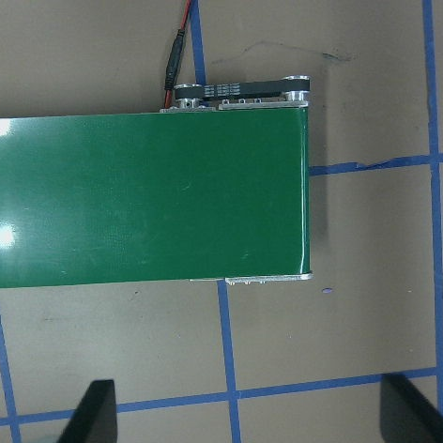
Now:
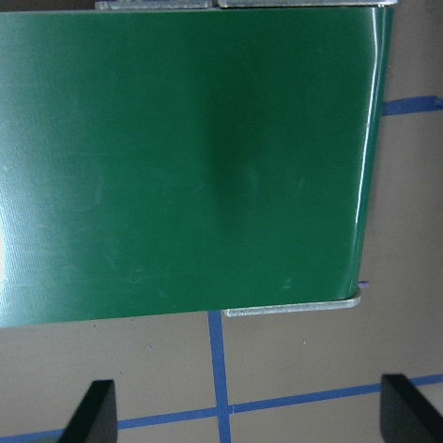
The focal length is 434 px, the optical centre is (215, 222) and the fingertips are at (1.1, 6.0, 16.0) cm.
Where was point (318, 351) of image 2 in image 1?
[302, 345]
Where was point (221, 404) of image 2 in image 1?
[231, 390]
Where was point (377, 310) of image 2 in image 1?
[342, 312]
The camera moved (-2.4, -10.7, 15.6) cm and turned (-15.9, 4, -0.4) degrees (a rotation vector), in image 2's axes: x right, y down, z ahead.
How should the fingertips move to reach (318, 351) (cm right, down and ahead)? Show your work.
Same point in image 1: (302, 345)
Lens distortion: small
Without the rotation = (302, 345) rotated by (15.9, -4, 0.4) degrees = (268, 221)
Disparity in y = 221 − 351 = -130 px
Pixels from centre = 221 − 222 = -1 px
Depth = (focal length × move down − pixels from centre × move ahead) / disparity = (434 × (-10.7) − (-1) × 15.6) / (-130) = (-4643.8 − (-15.6)) / (-130) = -4628.2 / (-130) = 35.6 cm
Right of the camera = (x − centre x) × depth / focal length = (318 − 215) × 35.6 / 434 = 8.4 cm
Down from the camera = (y − centre y) × depth / focal length = (351 − 222) × 35.6 / 434 = 10.6 cm
From the fingertips = (right, down, depth) − fingertips = (8.4, 10.6, 35.6) − (1.1, 6.0, 16.0) = (7.3, 4.6, 19.6) cm
Between the fingers? no
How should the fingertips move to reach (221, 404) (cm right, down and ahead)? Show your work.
Same point in image 1: (231, 390)
Lens distortion: small
Without the rotation = (231, 390) rotated by (15.9, -4, 0.4) degrees = (200, 262)
Disparity in y = 262 − 404 = -142 px
Pixels from centre = 262 − 222 = 40 px
Depth = (focal length × move down − pixels from centre × move ahead) / disparity = (434 × (-10.7) − 40 × 15.6) / (-142) = (-4643.8 − 624) / (-142) = -5267.8 / (-142) = 37.1 cm
Right of the camera = (x − centre x) × depth / focal length = (221 − 215) × 37.1 / 434 = 0.5 cm
Down from the camera = (y − centre y) × depth / focal length = (404 − 222) × 37.1 / 434 = 15.6 cm
From the fingertips = (right, down, depth) − fingertips = (0.5, 15.6, 37.1) − (1.1, 6.0, 16.0) = (-0.6, 9.6, 21.1) cm
Between the fingers? no
